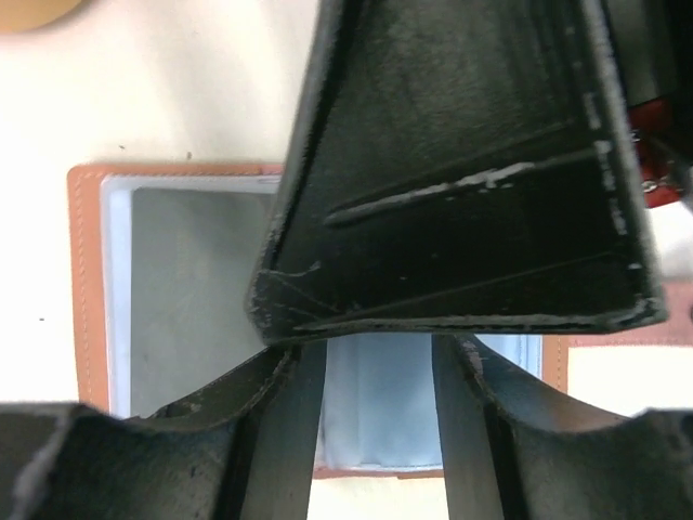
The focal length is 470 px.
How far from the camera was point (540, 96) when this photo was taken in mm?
59

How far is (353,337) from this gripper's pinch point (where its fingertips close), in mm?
9

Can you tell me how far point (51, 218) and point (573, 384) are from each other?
0.183 m

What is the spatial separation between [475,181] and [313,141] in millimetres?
28

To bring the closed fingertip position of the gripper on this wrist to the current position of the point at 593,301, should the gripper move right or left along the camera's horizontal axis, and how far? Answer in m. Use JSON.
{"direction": "right", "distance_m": 0.025}

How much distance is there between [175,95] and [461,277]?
121 millimetres

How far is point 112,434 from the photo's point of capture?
39 millimetres

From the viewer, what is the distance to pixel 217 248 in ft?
0.499

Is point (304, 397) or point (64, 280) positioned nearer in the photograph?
point (304, 397)

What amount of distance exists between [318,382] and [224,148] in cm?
8.1

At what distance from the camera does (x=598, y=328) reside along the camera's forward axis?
6.4 centimetres

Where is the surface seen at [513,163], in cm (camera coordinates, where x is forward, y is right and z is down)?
(6.4, 2.4, -1.4)

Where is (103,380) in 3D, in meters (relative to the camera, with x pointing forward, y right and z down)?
(0.158, -0.079, 0.039)

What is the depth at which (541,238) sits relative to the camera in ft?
0.216

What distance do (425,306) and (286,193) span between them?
3.2 cm

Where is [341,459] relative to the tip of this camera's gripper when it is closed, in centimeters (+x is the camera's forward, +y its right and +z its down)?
(0.6, -1.1, 4.7)

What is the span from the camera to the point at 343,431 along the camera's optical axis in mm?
153

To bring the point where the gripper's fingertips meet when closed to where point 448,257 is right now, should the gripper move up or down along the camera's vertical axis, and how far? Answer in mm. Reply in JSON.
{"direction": "up", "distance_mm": 20}

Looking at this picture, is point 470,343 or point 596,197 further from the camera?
point 470,343

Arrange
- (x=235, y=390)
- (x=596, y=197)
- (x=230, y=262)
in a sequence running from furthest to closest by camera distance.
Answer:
1. (x=230, y=262)
2. (x=235, y=390)
3. (x=596, y=197)

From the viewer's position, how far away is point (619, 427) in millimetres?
36

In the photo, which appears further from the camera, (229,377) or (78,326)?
(78,326)

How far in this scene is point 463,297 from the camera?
0.078m

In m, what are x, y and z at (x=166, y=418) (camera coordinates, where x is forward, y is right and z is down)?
(0.069, -0.026, 0.023)

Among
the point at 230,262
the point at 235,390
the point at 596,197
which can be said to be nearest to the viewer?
the point at 596,197

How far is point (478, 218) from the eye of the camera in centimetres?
7.0
